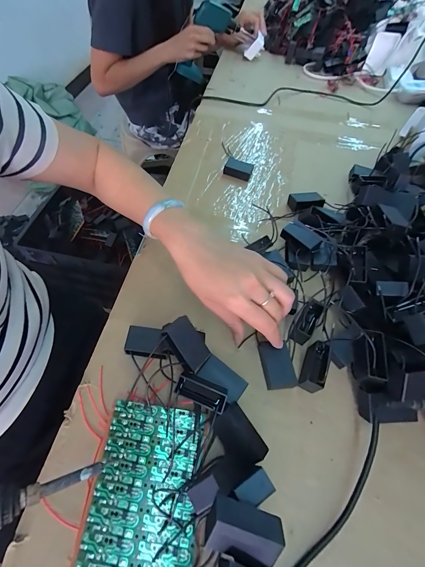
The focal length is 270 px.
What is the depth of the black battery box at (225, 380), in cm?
28.9
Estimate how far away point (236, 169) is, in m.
0.48
